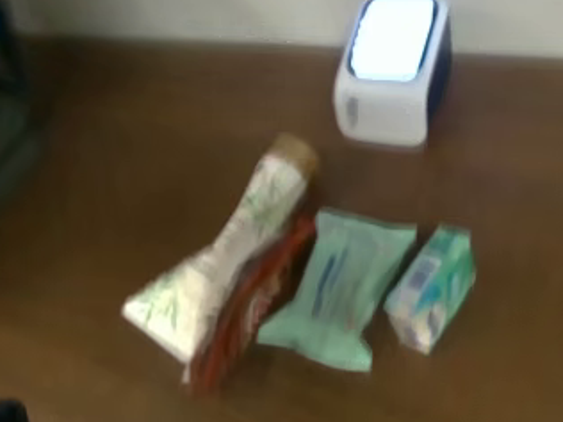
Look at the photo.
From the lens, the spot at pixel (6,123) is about 68.6 centimetres away.
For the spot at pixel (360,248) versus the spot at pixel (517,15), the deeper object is the spot at pixel (517,15).
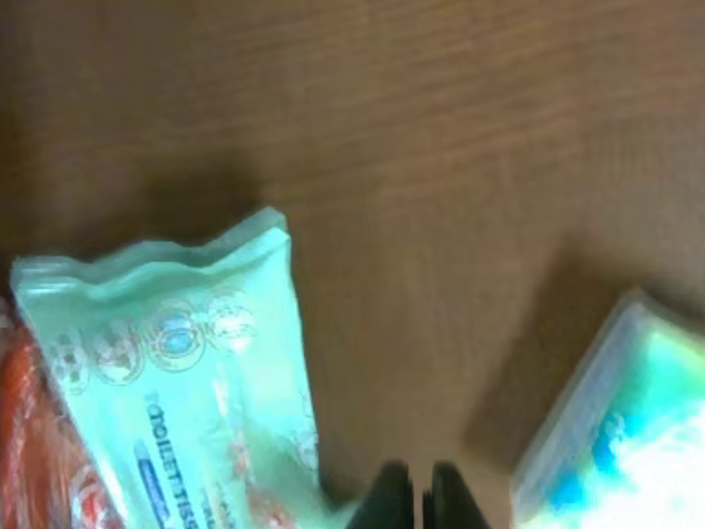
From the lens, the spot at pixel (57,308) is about 17.0 centimetres away.
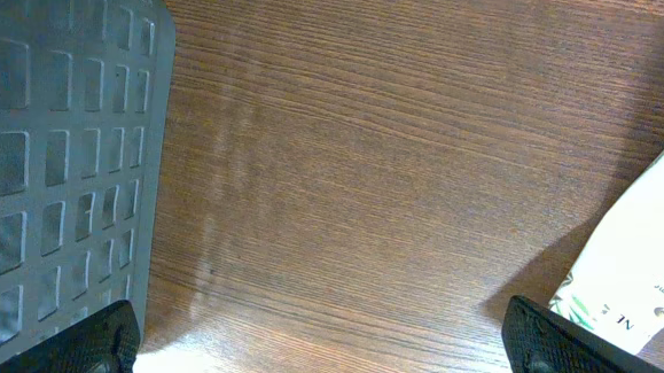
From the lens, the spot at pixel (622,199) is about 24.8 centimetres away.
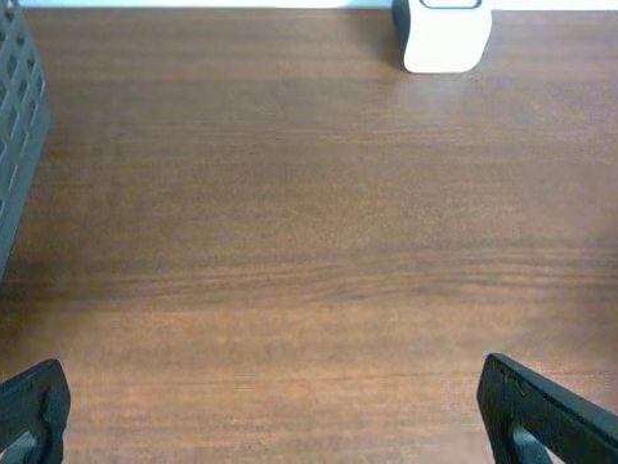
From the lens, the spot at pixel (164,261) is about 34.6 centimetres away.
